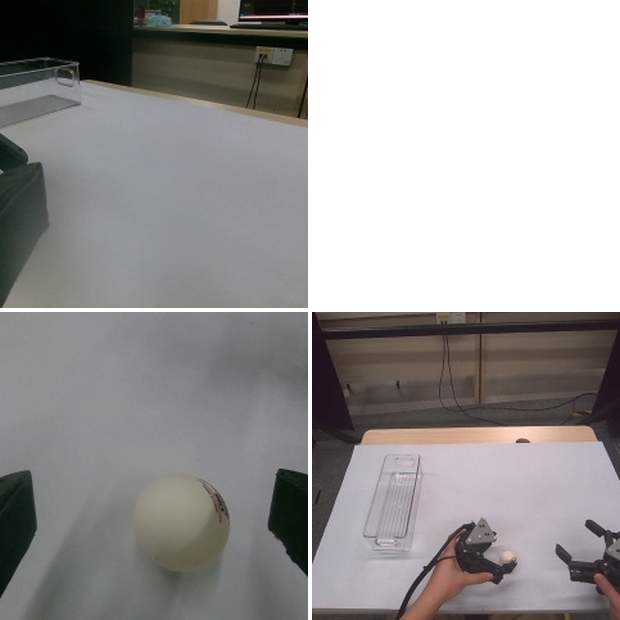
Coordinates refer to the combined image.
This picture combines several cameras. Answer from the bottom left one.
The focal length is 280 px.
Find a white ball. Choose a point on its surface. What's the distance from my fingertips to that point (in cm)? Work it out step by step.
Where the fingertips would meet: pixel (148, 484), depth ≈ 11.4 cm
White ball: pixel (181, 521), depth ≈ 10.5 cm
Forward = object depth - fingertip depth = 10.5 - 11.4 = -0.9 cm
Right of the fingertips ≈ 1.2 cm
Down from the fingertips ≈ 1.3 cm
Total distance = √(forward² + right² + down²) = √((-0.9)² + 1.2² + 1.3²) = 2.0 cm
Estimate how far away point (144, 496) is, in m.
0.118
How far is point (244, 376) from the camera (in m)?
0.230
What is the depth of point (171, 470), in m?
0.163
